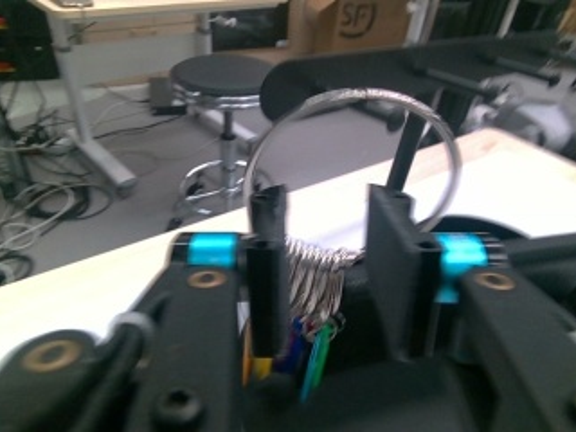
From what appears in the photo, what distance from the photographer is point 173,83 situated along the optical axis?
3.293 ft

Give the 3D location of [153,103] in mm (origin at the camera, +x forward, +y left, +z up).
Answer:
(1983, 682, 574)

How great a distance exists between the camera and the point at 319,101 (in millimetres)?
157

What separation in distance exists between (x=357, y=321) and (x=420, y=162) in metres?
0.349

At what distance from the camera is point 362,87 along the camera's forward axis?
17.2 cm

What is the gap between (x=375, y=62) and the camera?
171mm

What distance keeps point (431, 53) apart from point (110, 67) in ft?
5.330

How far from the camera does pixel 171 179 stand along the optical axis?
1541 millimetres

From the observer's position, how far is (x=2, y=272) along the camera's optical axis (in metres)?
1.093

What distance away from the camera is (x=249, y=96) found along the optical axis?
0.982 metres

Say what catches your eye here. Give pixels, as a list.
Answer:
- metal key ring [362, 94]

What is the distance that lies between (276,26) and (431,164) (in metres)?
2.410

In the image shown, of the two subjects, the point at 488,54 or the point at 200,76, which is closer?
the point at 488,54

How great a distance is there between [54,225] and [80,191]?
0.652ft

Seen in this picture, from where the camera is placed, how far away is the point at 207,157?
1.698 meters

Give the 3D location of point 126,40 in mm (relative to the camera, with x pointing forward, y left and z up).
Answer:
(1523, 632, 689)

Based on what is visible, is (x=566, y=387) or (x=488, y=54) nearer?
(x=566, y=387)

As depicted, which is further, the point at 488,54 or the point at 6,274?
the point at 6,274
